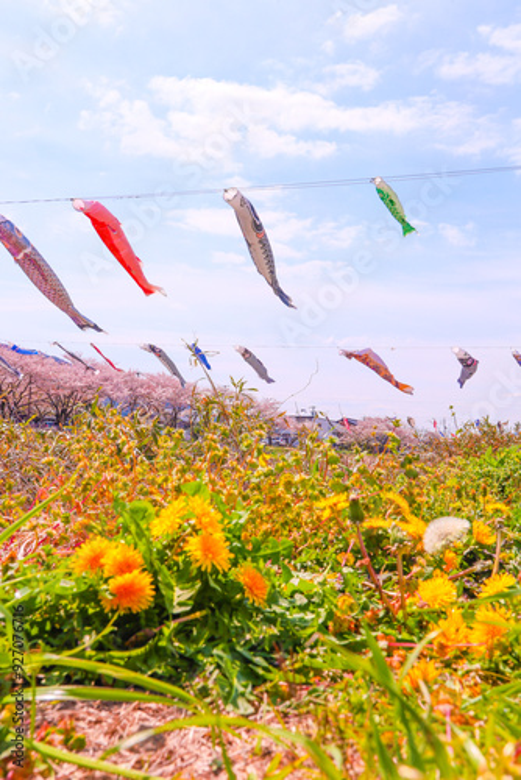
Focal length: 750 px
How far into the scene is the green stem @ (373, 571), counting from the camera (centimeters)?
65.8
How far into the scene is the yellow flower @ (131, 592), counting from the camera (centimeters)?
52.9
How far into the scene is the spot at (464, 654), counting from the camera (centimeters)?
58.1
